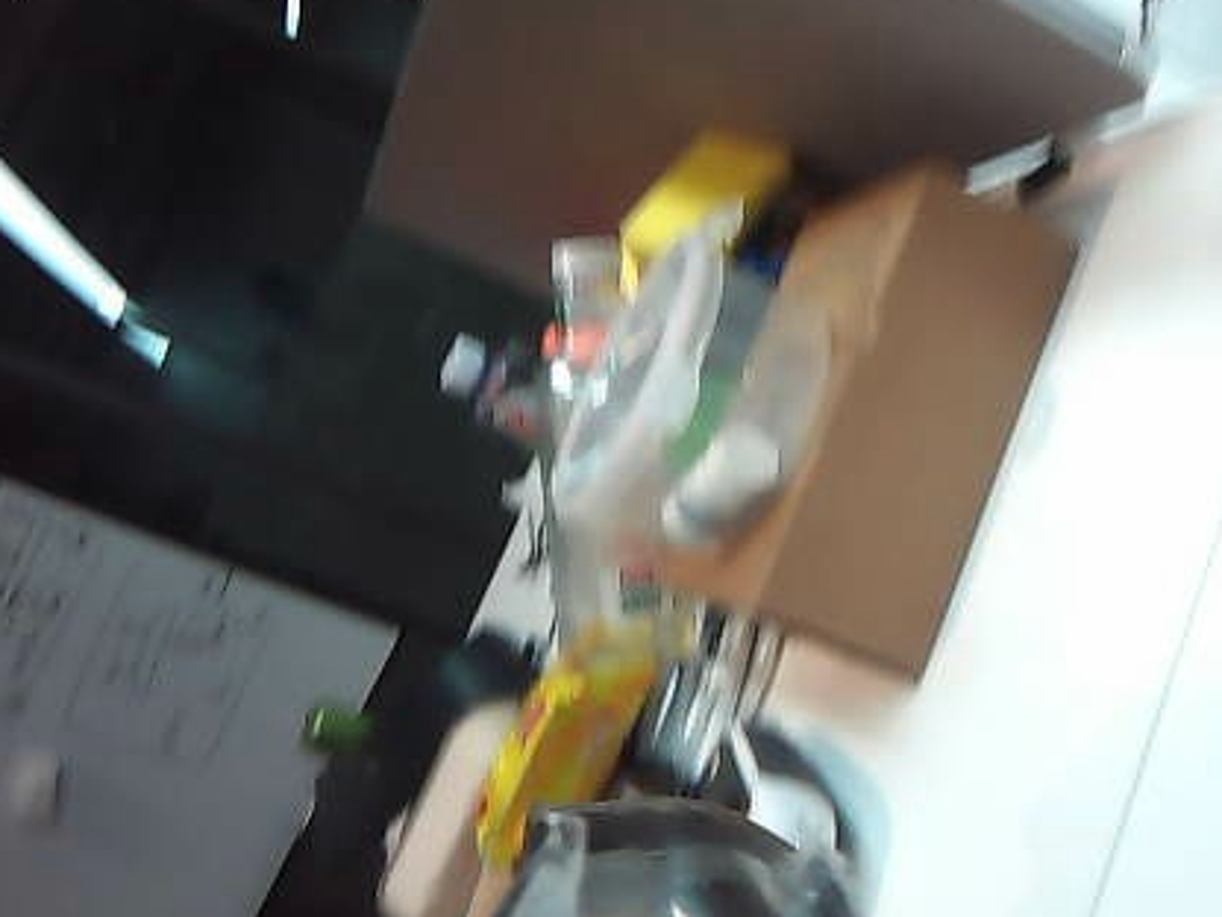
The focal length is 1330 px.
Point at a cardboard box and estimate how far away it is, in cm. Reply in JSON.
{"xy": [938, 283], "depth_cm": 64.0}
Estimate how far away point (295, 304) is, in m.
3.069
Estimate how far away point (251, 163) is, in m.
3.082
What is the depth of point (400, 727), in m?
1.260
